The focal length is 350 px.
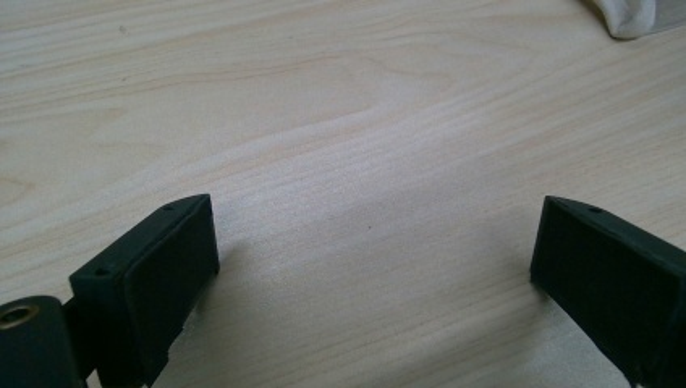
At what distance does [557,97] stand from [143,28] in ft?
0.556

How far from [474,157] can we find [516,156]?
1.5 cm

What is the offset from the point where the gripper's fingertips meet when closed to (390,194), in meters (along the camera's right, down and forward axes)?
(0.006, -0.007, 0.000)

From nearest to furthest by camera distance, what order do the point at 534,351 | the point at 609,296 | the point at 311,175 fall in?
the point at 609,296 < the point at 534,351 < the point at 311,175

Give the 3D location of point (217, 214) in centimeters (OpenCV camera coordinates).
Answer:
(-4.0, 0.6, 11.2)

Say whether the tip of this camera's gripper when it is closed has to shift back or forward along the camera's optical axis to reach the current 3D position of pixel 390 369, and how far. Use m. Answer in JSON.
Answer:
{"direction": "back", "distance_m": 0.021}

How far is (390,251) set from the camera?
10.6cm

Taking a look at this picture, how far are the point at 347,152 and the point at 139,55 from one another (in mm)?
95

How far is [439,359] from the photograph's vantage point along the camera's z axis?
3.67 inches

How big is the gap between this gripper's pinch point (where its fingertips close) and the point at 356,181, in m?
0.013

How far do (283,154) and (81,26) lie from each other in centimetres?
11.1

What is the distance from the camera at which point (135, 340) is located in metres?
0.061

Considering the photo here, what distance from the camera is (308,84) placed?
134 mm

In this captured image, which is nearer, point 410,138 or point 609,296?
point 609,296

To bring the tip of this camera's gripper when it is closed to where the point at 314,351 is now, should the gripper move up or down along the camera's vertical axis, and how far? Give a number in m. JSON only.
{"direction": "down", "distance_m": 0.035}

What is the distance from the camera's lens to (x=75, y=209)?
11.2 cm

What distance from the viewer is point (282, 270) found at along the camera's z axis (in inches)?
4.08

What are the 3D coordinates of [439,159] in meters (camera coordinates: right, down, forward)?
(0.033, -0.012, 0.120)

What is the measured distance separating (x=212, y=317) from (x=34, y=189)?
0.076m

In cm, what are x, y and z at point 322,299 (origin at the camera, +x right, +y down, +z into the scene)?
(-0.6, 3.0, 10.0)

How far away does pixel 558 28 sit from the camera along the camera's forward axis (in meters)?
0.147

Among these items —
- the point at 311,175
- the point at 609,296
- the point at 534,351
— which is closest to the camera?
the point at 609,296

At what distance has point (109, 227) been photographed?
0.110 meters

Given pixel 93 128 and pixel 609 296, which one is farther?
pixel 93 128

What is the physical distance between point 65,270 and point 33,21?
0.383 feet

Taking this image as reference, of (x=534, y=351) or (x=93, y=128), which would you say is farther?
(x=93, y=128)

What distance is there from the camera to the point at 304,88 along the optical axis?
133 mm
